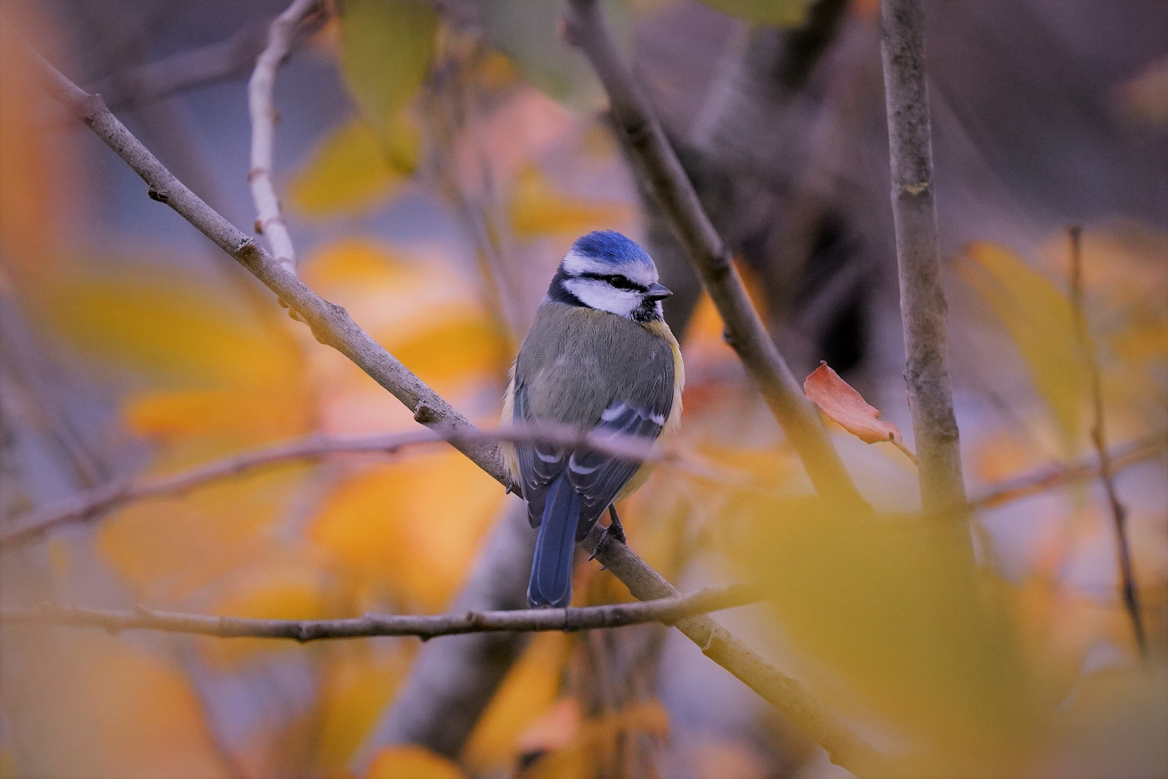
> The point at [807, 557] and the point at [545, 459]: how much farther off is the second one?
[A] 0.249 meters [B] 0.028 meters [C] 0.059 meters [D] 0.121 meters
A
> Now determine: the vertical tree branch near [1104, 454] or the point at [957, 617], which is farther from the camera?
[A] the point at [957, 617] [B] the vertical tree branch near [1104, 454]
B
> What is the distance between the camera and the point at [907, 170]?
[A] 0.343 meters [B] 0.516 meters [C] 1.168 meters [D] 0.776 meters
A
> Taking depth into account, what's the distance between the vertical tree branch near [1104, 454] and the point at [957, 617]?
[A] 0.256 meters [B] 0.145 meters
B
